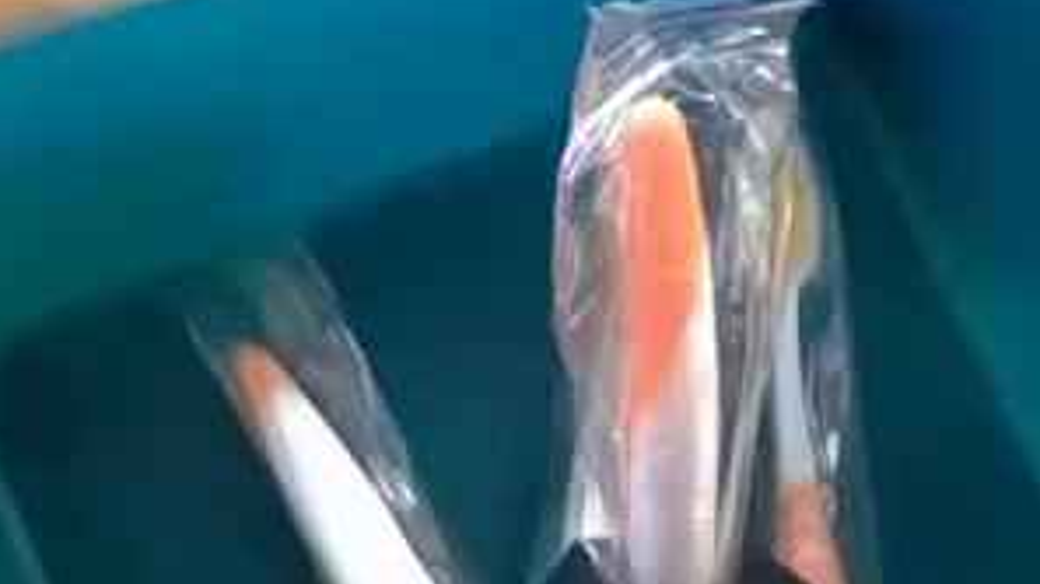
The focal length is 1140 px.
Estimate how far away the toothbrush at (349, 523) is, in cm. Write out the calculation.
True span ≈ 1.4 cm
Opposite edges: (310, 548), (384, 502)
Span in pixels = √((384 − 310)² + (548 − 502)²) = 87 px
Distance from the camera = focal length × true span / span in pixels = 1140 × 1.4 / 87 = 18.3 cm
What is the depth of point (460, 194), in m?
0.192
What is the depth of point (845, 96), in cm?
20.2
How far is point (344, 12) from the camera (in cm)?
14.8
